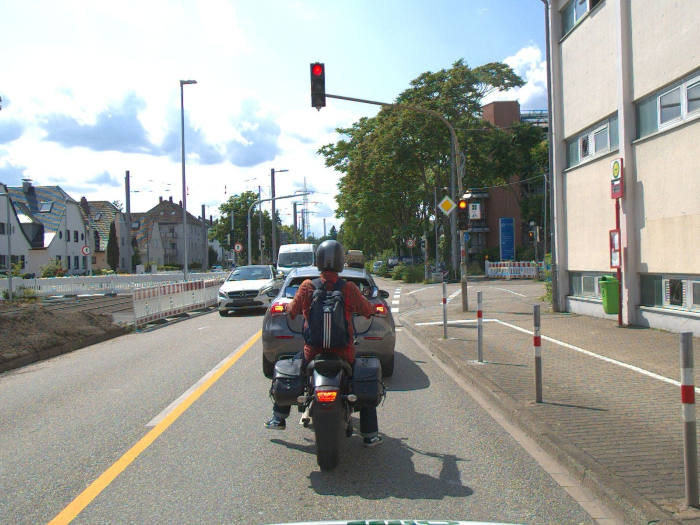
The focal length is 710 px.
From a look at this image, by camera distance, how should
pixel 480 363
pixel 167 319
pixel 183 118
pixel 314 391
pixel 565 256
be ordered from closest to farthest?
1. pixel 314 391
2. pixel 480 363
3. pixel 565 256
4. pixel 167 319
5. pixel 183 118

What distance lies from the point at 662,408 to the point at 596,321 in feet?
28.3

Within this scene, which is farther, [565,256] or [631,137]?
[565,256]

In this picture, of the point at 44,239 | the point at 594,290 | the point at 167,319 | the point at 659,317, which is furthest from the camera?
the point at 44,239

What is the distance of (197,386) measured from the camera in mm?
8759

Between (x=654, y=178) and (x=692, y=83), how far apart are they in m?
1.96

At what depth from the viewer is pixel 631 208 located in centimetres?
1397

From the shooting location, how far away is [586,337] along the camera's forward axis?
12307 mm

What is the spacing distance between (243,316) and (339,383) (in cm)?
1637

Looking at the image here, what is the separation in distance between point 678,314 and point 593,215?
437 centimetres

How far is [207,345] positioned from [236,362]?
2.76 meters

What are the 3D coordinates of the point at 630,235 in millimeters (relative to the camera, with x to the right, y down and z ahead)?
(5596, -507, 13960)

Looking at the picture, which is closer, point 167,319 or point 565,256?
point 565,256

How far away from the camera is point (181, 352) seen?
1260 centimetres

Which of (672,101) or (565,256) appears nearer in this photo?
(672,101)

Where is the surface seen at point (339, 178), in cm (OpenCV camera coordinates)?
(-99, -760, 6732)

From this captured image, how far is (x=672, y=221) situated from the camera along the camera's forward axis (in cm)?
1246

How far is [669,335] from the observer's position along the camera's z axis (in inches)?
477

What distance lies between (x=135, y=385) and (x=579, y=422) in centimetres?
566

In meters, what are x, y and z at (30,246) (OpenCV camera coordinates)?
(-30.59, -1.46, 68.38)

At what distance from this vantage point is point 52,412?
7657 mm

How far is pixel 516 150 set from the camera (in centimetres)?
4833

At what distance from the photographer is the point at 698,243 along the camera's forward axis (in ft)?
38.1
